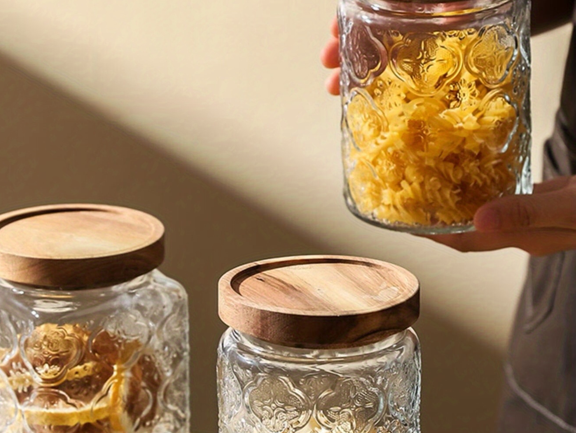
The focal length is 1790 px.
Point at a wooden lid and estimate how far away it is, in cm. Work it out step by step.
Pixel: (318, 299)
Edges: (219, 301), (418, 299)
Apparent size = sqrt((418 - 219)^2 + (301 - 299)^2) = 199 px
Actual size: about 9.7 cm
Distance = focal length * actual size / apparent size = 1790 * 9.7 / 199 = 87.3 cm
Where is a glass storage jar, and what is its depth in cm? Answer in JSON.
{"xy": [318, 424], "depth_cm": 86.7}
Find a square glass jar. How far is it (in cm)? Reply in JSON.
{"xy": [74, 360], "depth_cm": 94.2}
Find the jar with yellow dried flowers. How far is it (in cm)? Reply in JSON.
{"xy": [435, 73], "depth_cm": 92.8}
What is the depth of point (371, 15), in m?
0.95
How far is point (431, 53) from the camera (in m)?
0.93
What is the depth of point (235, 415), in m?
0.89
